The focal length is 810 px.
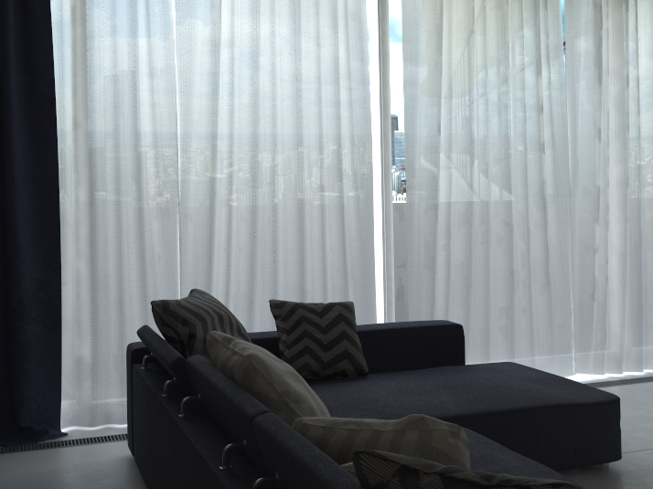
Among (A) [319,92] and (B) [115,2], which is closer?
(B) [115,2]

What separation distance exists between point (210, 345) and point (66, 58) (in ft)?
6.84

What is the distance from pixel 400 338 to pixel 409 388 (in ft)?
1.88

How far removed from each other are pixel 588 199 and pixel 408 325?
1752 mm

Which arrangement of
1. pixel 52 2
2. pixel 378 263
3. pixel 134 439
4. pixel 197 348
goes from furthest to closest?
pixel 378 263 → pixel 52 2 → pixel 134 439 → pixel 197 348

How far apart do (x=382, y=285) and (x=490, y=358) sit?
30.5 inches

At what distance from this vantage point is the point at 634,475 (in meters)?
3.32

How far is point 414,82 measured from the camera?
4580mm

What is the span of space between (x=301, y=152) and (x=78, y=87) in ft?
3.97

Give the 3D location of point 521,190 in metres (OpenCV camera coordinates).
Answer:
(1.17, -0.33, 4.87)

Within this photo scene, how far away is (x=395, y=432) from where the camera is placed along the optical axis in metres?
1.75

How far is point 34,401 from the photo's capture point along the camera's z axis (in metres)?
3.91

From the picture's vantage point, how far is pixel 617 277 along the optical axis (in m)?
5.14

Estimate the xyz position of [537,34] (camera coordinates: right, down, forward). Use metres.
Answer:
(1.27, -1.26, 4.82)

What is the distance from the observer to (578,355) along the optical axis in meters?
5.06

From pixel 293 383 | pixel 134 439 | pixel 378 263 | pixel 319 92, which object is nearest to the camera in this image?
pixel 293 383

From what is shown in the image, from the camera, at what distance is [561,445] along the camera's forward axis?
327cm

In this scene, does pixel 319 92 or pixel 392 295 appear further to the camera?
pixel 392 295

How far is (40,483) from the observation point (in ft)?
10.8

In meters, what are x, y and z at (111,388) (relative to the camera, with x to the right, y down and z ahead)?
(-1.09, 0.73, 4.12)

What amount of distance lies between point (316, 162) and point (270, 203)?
0.35 metres

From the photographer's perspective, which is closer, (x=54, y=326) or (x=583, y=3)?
(x=54, y=326)

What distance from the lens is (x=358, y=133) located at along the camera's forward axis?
4544mm
